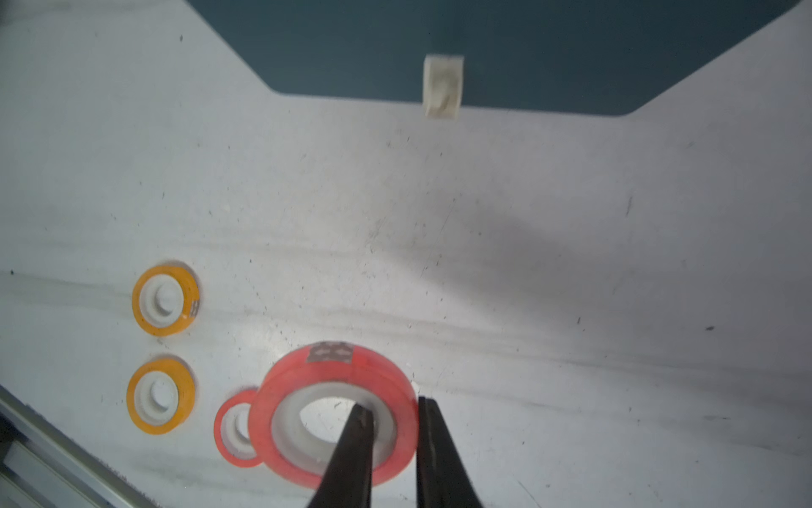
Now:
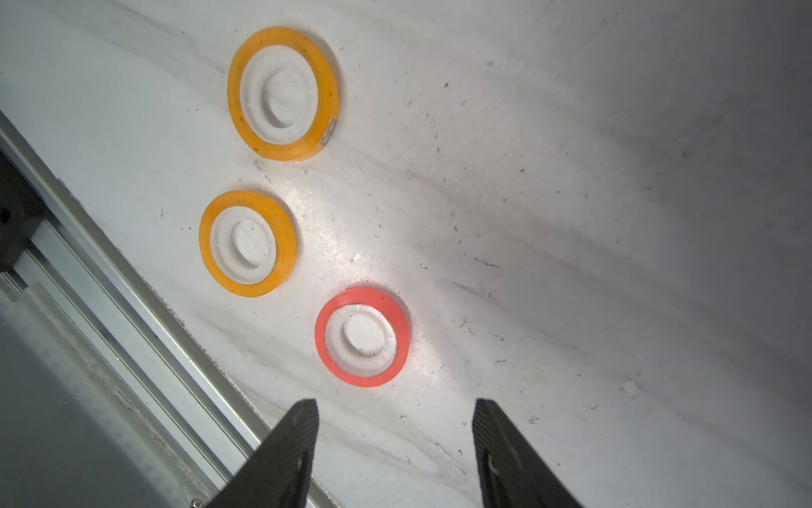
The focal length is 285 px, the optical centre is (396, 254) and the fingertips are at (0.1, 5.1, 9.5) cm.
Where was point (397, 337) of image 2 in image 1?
[267, 416]
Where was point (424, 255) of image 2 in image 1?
[270, 355]
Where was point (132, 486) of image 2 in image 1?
out of view
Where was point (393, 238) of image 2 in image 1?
[249, 353]
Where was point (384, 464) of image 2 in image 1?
out of view
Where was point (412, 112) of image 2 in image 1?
[237, 280]
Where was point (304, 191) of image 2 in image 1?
[190, 346]
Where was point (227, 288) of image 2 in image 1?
[152, 433]
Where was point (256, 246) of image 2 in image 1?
[167, 394]
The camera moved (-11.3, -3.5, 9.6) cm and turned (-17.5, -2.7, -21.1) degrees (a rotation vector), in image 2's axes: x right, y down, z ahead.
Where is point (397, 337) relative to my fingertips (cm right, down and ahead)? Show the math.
Match in image 1: (267, 416)
Lens distortion: small
Corrected for the turn = (267, 416) rotated by (17.5, 2.7, 21.1) degrees = (264, 268)
Parallax in x = 264 - 397 = -133 px
Pixels from centre = 264 - 396 = -132 px
Depth = (focal length × move right - pixels from centre × move ahead) / parallax = (285 × (-11.3) - (-132) × 9.6) / (-133) = (-3220.5 - (-1267.2)) / (-133) = -1953.3 / (-133) = 14.7 cm
Right of the camera ≈ 0.1 cm
Down from the camera ≈ 4.0 cm
From the fingertips = (right, down, depth) - fingertips = (0.1, 4.0, 14.7) - (0.1, 5.1, 9.5) = (0.0, -1.1, 5.2) cm
Would the fingertips close on that exact spot? no
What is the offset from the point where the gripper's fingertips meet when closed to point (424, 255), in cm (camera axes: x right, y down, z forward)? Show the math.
Match in image 1: (270, 355)
Lens distortion: small
Corrected for the turn = (270, 355) rotated by (17.5, 2.7, 21.1) degrees = (279, 219)
Parallax in x = 279 - 424 = -145 px
Pixels from centre = 279 - 396 = -117 px
Depth = (focal length × move right - pixels from centre × move ahead) / parallax = (285 × (-11.3) - (-117) × 9.6) / (-145) = (-3220.5 - (-1123.2)) / (-145) = -2097.3 / (-145) = 14.5 cm
Right of the camera = (x - centre x) × depth / focal length = (424 - 396) × 14.5 / 285 = 1.4 cm
Down from the camera = (y - centre y) × depth / focal length = (255 - 254) × 14.5 / 285 = 0.1 cm
From the fingertips = (right, down, depth) - fingertips = (1.4, 0.1, 14.5) - (0.1, 5.1, 9.5) = (1.3, -5.0, 5.0) cm
Would the fingertips close on that exact spot? no
